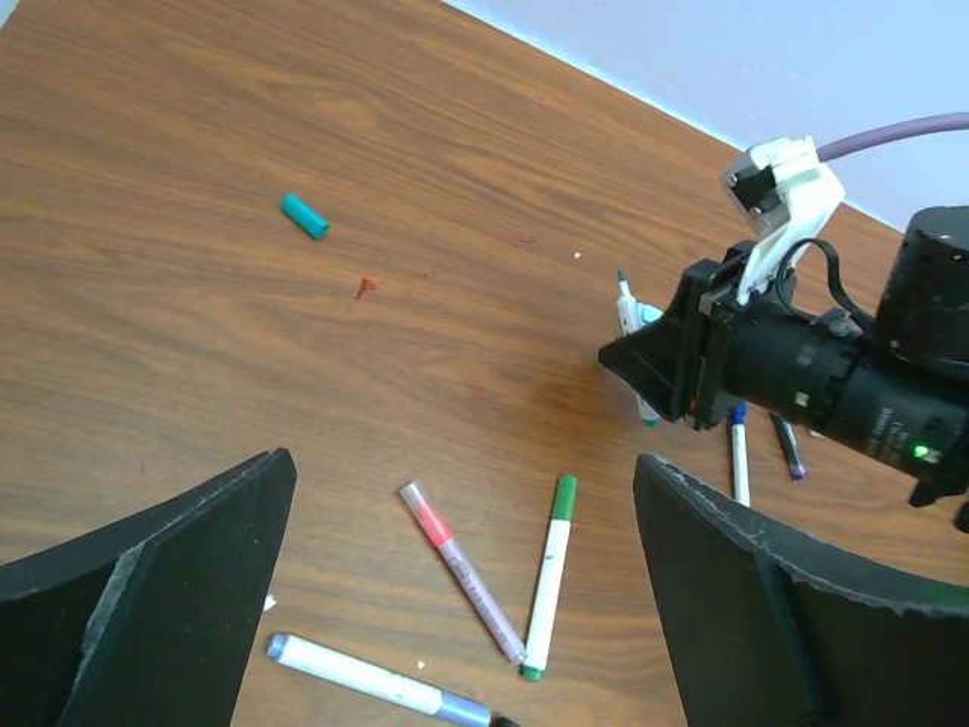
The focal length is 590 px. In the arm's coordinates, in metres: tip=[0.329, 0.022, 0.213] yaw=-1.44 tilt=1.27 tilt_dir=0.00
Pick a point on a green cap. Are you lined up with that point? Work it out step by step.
Green cap: at (567, 491)
Spot straight below the gripper: (331, 548)
Offset right in the picture ≈ 0.145 m
Offset up in the picture ≈ 0.040 m
Picture right, in the arm's axes = (cos(yaw), sin(yaw)) = (cos(-1.44), sin(-1.44)) = (0.130, -0.991)
Picture up, in the arm's axes = (-sin(yaw), cos(yaw)) = (0.991, 0.130)
Move = offset right · picture right + offset up · picture up = 0.145 · (0.130, -0.991) + 0.040 · (0.991, 0.130) = (0.058, -0.138) m
Target = tip + move = (0.329, 0.022) + (0.058, -0.138) = (0.387, -0.116) m
Length of the move = √(0.058² + (-0.138)²) = 0.150 m
Lined up (within 0.02 m)? 0.150 ≥ 0.02, so no
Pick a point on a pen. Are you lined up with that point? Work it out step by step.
Pen: at (439, 533)
Spot straight below the gripper: (331, 548)
Offset right in the picture ≈ 0.059 m
Offset up in the picture ≈ 0.009 m
Picture right, in the arm's axes = (cos(yaw), sin(yaw)) = (cos(-1.44), sin(-1.44)) = (0.130, -0.991)
Picture up, in the arm's axes = (-sin(yaw), cos(yaw)) = (0.991, 0.130)
Move = offset right · picture right + offset up · picture up = 0.059 · (0.130, -0.991) + 0.009 · (0.991, 0.130) = (0.017, -0.057) m
Target = tip + move = (0.329, 0.022) + (0.017, -0.057) = (0.346, -0.035) m
Length of the move = √(0.017² + (-0.057)²) = 0.059 m
Lined up (within 0.02 m)? 0.059 ≥ 0.02, so no
